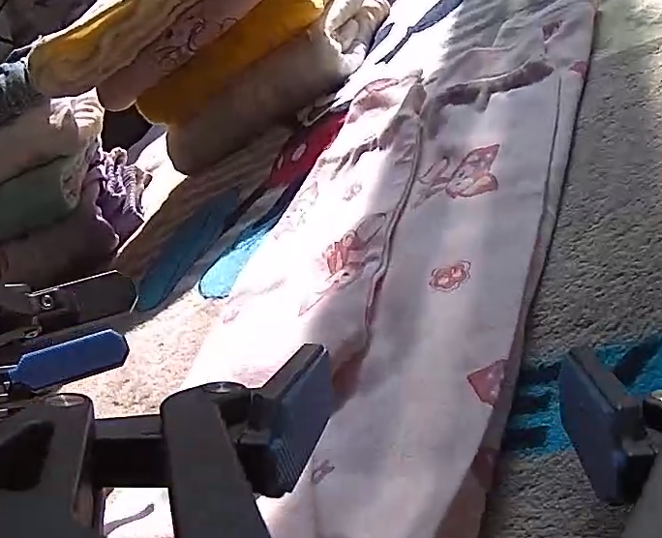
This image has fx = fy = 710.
Would you say the spot at pixel x=326, y=259 sits under 70 cm away from the camera?
Answer:
Yes
Quick one: depth of the spot at pixel x=565, y=496? Tell me briefly.
Answer:
In camera coordinates, the spot at pixel x=565, y=496 has a depth of 16.0 cm.
Range to the spot at pixel x=555, y=436? Tell me briefly.
Answer:
Measured from the camera, the spot at pixel x=555, y=436 is 17.5 cm away.
How far from the camera would you say the spot at pixel x=588, y=319 is? Tell me briefly.
Answer:
From the lens, the spot at pixel x=588, y=319 is about 19.6 cm away.
